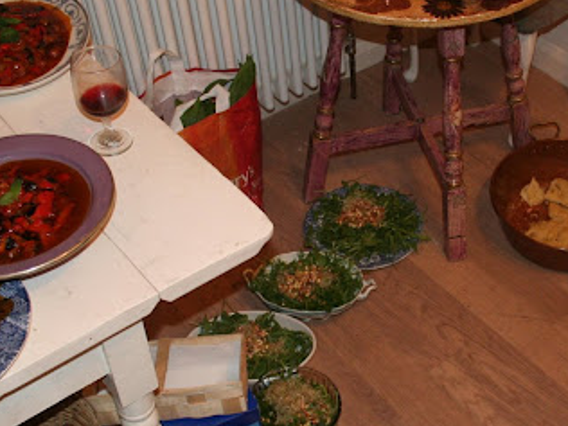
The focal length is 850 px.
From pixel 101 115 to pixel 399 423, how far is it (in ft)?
4.00

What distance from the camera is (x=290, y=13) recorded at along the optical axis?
9.75 feet

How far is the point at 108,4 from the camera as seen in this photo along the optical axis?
8.62 ft

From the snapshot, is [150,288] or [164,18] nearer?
[150,288]

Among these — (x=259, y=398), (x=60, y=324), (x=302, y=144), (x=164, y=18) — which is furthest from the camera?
(x=302, y=144)

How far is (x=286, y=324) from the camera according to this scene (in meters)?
2.46

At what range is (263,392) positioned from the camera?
2.27m

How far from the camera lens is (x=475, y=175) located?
3.03 m

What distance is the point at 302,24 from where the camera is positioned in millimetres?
3057

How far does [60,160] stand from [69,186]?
72mm

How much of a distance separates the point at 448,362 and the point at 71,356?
1.36 meters

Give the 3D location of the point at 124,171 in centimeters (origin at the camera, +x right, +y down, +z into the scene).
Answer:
(-30, -8, 166)

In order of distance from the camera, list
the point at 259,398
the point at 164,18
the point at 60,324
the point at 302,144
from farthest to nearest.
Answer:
the point at 302,144 > the point at 164,18 > the point at 259,398 > the point at 60,324

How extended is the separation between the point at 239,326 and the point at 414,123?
38.0 inches

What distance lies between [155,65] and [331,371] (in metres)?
1.10

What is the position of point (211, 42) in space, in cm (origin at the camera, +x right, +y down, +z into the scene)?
(-23, -55, 280)

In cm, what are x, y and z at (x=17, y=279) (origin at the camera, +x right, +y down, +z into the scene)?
(-44, 11, 145)

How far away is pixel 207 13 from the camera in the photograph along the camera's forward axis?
8.95ft

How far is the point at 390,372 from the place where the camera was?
247 centimetres

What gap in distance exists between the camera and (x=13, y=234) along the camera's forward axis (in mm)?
1480

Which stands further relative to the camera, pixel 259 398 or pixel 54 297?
pixel 259 398

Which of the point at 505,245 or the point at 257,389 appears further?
the point at 505,245

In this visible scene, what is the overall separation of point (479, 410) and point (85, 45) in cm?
142
